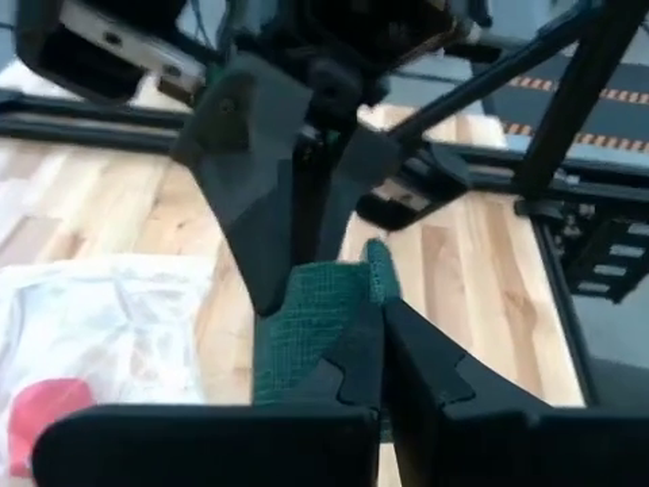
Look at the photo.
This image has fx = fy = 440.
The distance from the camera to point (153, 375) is 15 in.
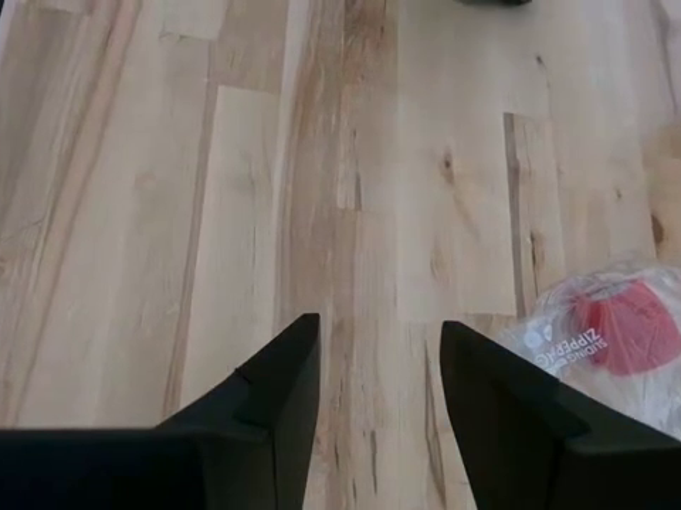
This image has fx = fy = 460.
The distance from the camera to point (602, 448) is 2 in.
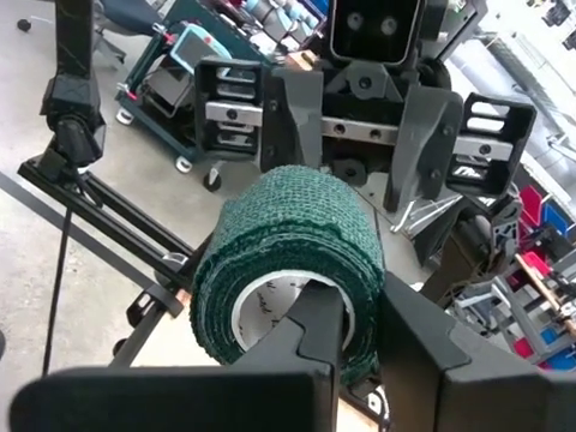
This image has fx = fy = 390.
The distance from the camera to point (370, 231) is 4 in.
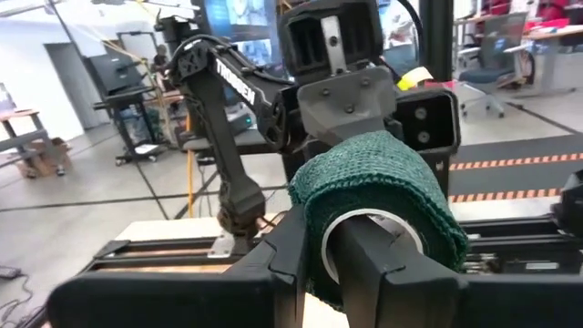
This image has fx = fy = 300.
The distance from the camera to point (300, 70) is 8 in.
